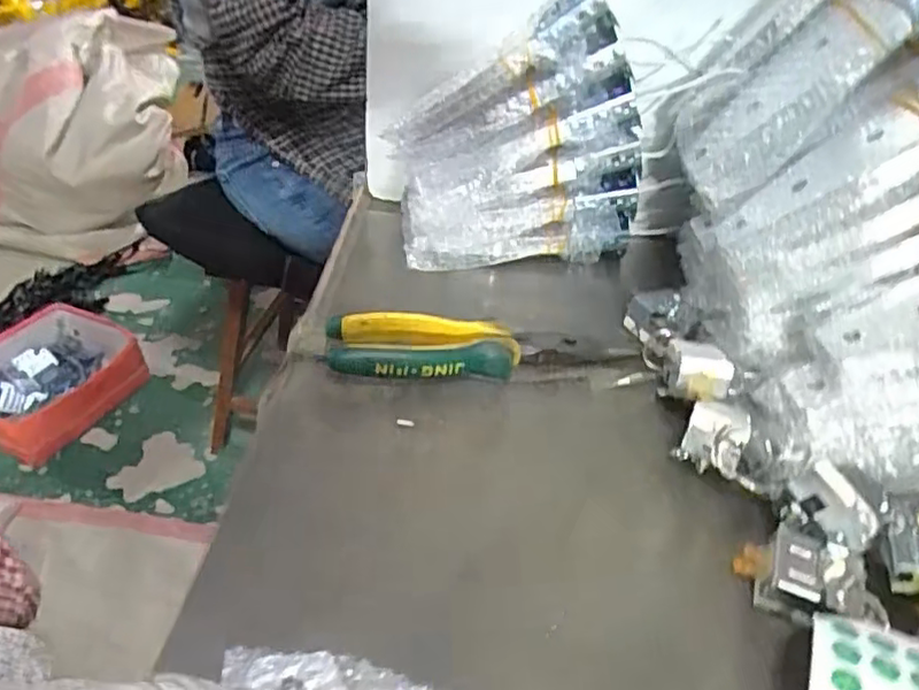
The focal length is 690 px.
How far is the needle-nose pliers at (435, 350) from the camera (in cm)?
41.6
